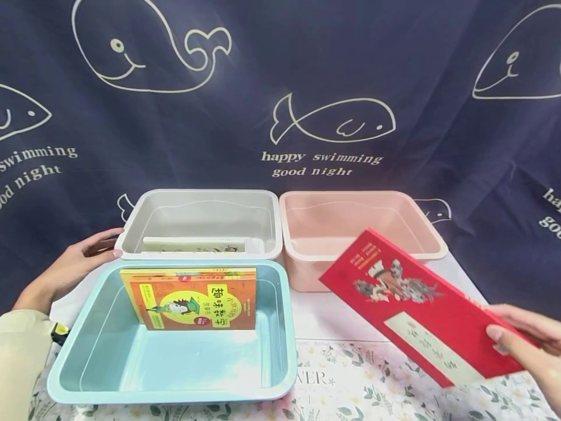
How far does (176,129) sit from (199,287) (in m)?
0.332

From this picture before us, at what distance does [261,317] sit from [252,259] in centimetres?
17.9

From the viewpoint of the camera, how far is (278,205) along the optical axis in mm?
626

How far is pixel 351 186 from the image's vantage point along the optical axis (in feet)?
2.204

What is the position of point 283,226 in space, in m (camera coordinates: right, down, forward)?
(0.005, 0.037, 0.577)

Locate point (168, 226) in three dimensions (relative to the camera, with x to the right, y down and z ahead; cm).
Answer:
(-29.6, 4.7, 70.9)

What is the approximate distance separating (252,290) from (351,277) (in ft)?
0.598

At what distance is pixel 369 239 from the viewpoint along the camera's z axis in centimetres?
37.5

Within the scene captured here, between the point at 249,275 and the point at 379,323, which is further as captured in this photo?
the point at 249,275

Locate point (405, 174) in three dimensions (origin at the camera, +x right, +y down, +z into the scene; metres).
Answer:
(0.285, -0.091, 0.647)

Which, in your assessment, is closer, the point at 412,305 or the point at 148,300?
the point at 412,305

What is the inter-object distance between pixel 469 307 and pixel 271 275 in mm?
281

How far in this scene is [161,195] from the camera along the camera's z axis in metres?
0.644

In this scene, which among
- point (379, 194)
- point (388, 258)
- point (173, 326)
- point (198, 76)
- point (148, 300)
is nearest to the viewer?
point (388, 258)

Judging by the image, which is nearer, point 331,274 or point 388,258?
point 388,258

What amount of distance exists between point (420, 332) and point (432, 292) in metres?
0.087

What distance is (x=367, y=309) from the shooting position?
1.450 feet

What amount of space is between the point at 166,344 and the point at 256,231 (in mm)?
356

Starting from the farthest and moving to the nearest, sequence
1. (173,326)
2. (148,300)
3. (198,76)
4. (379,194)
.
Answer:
(379,194) > (173,326) > (148,300) > (198,76)

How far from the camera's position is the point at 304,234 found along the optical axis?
771mm

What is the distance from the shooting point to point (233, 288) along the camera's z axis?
1.614 feet

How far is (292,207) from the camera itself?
70.1 centimetres

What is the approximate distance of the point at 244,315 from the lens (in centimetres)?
53.7
